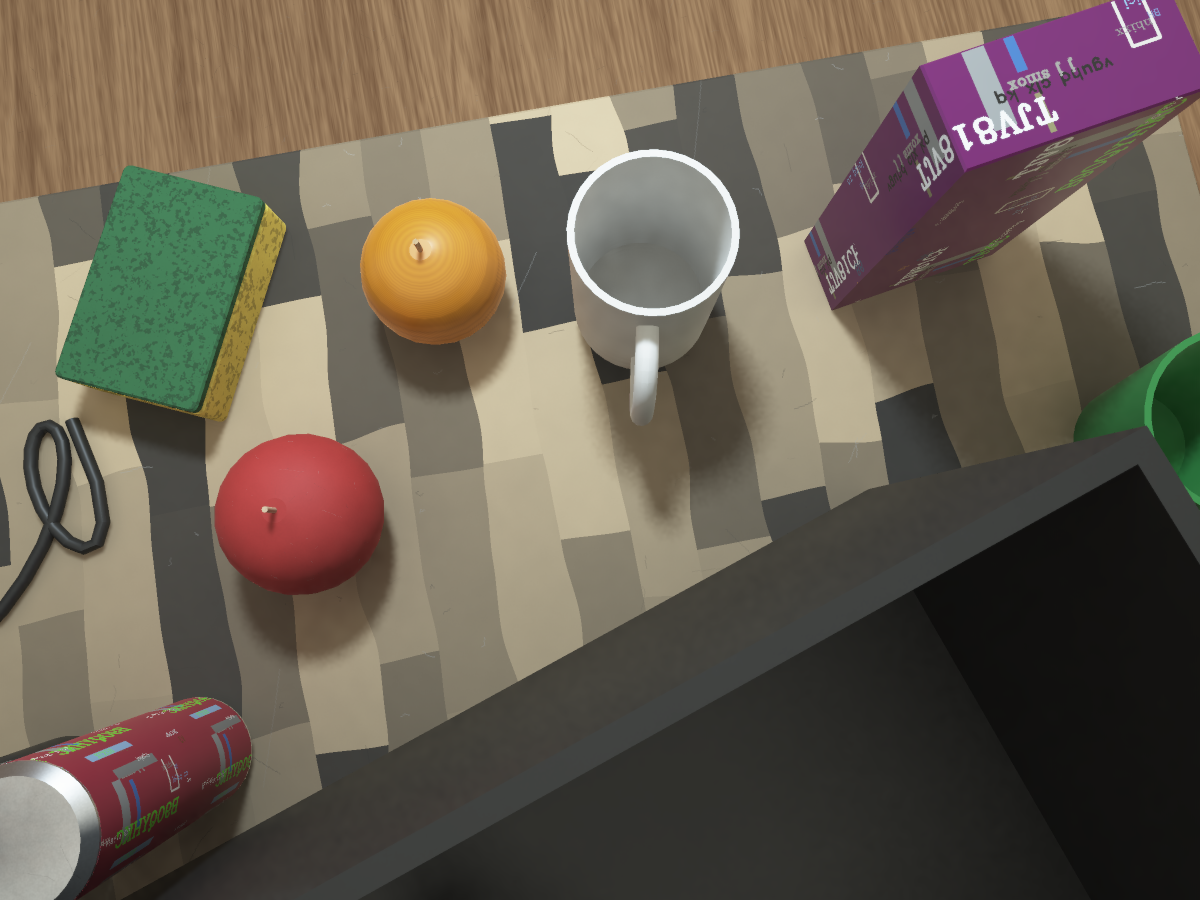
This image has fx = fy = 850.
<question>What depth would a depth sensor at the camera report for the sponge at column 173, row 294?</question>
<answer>It's roughly 41 cm from the lens.</answer>
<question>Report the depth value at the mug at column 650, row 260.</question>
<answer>Approximately 44 cm.</answer>
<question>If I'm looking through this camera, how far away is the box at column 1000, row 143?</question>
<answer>Around 28 cm.</answer>
